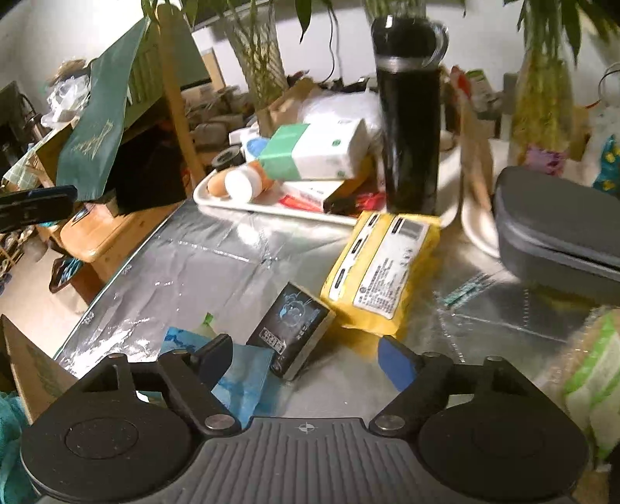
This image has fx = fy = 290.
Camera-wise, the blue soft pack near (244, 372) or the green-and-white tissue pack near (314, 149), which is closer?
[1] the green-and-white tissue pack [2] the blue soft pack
2
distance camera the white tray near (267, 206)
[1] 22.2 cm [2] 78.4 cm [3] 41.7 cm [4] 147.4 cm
3
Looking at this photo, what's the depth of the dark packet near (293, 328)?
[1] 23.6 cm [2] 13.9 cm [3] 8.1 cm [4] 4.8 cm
1
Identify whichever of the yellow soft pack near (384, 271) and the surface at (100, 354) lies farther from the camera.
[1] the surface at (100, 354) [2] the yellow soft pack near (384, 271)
1
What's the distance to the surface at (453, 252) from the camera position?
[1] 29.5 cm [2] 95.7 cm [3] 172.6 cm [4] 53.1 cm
1
